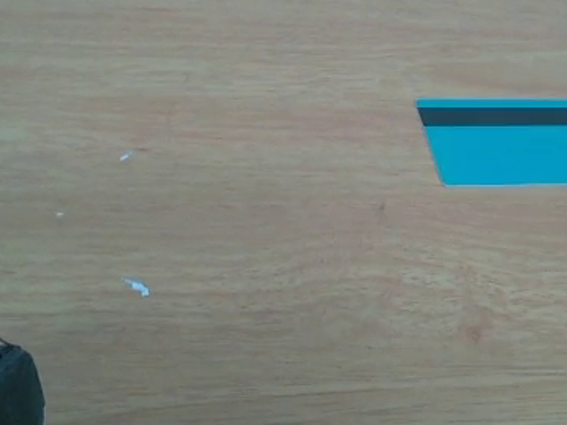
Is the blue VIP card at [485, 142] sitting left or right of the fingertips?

right

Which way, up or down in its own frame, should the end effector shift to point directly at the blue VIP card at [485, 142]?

down

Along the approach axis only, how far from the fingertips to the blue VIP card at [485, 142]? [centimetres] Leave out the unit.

17.7

